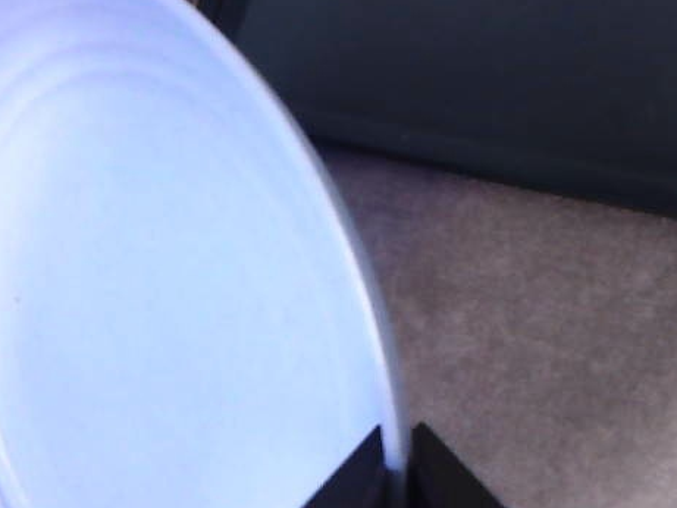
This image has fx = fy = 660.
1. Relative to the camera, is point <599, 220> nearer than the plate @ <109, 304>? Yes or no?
No
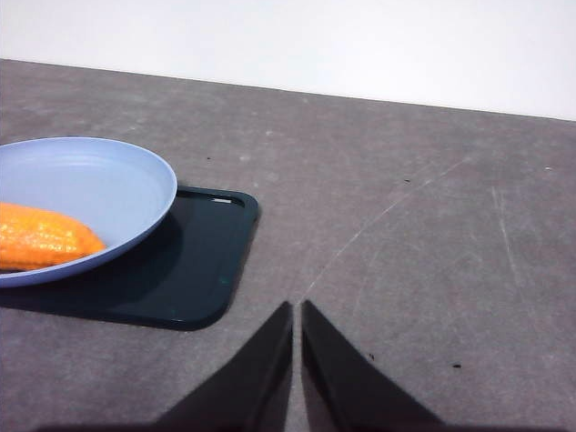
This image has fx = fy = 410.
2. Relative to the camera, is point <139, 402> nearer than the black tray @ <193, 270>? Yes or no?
Yes
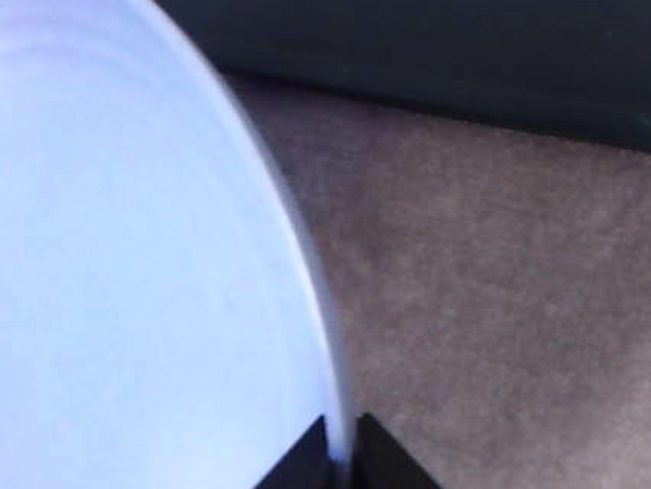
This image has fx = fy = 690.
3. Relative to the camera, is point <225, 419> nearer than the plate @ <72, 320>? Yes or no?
Yes
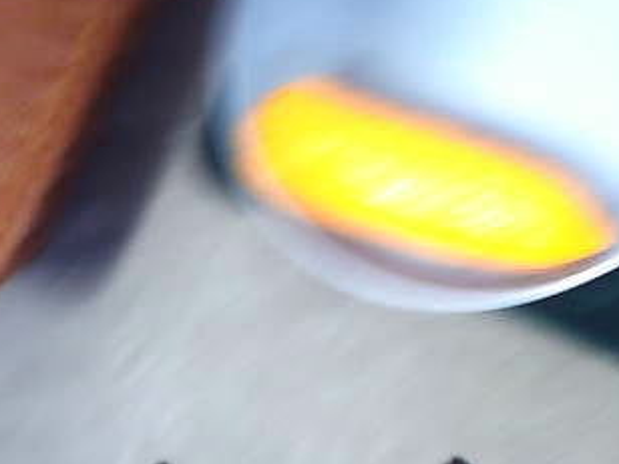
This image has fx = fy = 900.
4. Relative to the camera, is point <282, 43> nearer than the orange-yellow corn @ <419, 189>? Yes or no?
No
